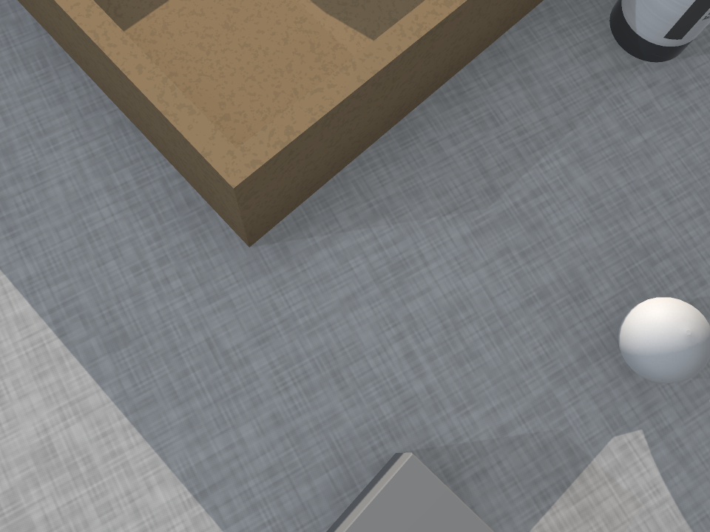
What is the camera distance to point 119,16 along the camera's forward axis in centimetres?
34.9

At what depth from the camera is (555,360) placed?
31.8cm

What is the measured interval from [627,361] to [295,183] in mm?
174

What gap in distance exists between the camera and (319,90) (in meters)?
0.265

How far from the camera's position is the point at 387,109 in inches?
12.47

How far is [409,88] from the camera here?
1.039ft

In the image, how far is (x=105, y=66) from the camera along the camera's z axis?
28.2 centimetres

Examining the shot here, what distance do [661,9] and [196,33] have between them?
0.792 feet

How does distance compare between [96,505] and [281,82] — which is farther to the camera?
[281,82]

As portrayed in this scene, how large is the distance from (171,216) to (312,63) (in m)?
0.111

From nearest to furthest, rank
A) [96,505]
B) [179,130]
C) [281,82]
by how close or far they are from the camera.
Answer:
[179,130] → [96,505] → [281,82]

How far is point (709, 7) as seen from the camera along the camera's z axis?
32.4 cm

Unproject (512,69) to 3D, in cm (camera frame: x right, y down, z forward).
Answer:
(8.7, -10.8, 36.2)

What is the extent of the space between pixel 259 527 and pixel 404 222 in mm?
159

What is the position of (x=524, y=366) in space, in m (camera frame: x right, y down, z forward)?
(0.082, 0.049, 0.316)

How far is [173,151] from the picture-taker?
0.298m

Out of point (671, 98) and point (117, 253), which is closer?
point (117, 253)

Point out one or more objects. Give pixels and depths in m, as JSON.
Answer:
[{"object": "ball", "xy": [665, 340], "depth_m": 0.286}]
